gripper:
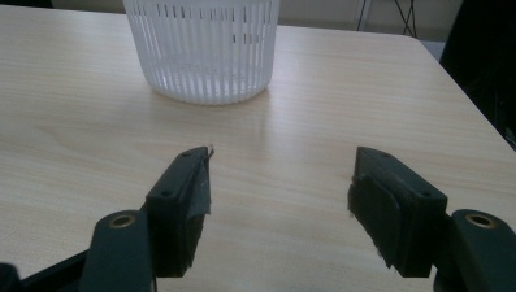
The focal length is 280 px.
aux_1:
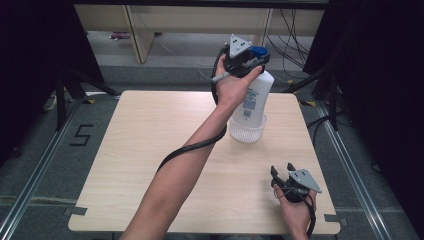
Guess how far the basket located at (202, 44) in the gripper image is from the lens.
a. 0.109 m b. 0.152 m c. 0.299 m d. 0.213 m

d.

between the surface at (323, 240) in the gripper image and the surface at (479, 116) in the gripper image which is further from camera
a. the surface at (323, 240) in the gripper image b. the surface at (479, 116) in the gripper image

b.

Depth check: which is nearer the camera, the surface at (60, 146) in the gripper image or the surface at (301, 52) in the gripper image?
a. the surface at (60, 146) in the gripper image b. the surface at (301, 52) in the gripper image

a.

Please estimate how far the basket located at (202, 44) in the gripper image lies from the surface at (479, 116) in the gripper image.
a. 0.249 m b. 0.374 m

a.

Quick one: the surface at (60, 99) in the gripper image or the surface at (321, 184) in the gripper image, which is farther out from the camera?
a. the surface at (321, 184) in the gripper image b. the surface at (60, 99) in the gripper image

b.

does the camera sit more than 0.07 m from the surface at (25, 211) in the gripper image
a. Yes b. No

a.

